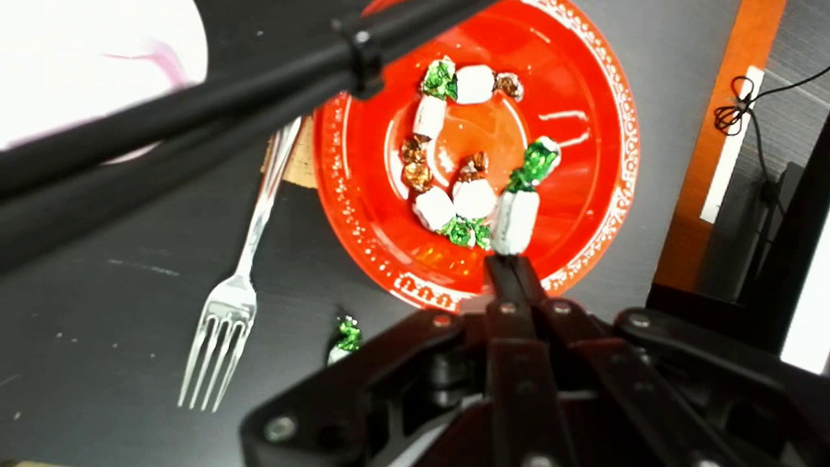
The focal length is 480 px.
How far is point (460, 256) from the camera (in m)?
0.269
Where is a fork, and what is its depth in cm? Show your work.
Position in the image: (230, 299)
Opposite edges: (192, 408), (299, 129)
Size in pixels = sqrt((299 - 192)^2 + (408 - 129)^2) = 299 px
Real size: about 16.6 cm
Distance from the camera = focal length * real size / size in pixels = 480 * 16.6 / 299 = 26.6 cm
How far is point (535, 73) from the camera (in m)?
0.272
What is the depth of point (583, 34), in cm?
24.7
